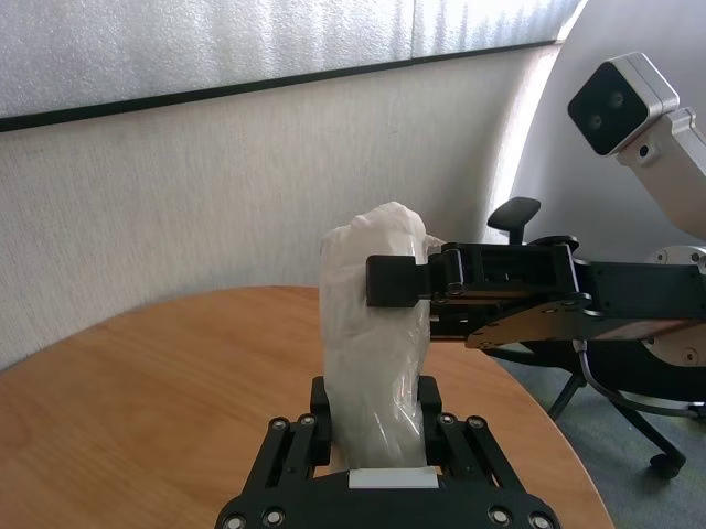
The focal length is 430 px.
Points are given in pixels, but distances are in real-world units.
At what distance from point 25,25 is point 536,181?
1.248m

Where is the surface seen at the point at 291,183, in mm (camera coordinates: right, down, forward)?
(-88, -134, 680)

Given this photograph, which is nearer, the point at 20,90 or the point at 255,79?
the point at 20,90

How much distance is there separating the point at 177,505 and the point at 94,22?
42.8cm

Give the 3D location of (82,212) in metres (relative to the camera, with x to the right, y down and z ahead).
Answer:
(-0.289, -0.062, 0.467)

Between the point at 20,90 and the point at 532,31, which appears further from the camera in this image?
the point at 532,31

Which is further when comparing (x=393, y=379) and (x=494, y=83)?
(x=494, y=83)

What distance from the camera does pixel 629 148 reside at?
243 mm

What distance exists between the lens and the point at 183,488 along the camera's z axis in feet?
1.130

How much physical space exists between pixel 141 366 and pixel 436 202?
0.793 m

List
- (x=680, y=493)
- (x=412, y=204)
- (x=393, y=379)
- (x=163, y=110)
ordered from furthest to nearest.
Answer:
(x=680, y=493) > (x=412, y=204) > (x=163, y=110) > (x=393, y=379)

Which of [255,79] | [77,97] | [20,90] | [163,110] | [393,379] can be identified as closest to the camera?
[393,379]

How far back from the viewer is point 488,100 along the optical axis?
3.518 feet

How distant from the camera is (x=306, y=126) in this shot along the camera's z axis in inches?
25.92

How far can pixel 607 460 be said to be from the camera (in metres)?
1.217

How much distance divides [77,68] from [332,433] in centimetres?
42.6

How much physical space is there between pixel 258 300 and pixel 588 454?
3.803 ft

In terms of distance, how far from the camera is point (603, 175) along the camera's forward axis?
1129 millimetres

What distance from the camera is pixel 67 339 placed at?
0.498 meters

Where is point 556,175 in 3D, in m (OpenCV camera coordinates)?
(0.598, -0.268, 1.234)

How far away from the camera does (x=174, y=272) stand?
580 mm

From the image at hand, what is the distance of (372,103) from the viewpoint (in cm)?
75.0

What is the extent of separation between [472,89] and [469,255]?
980 mm
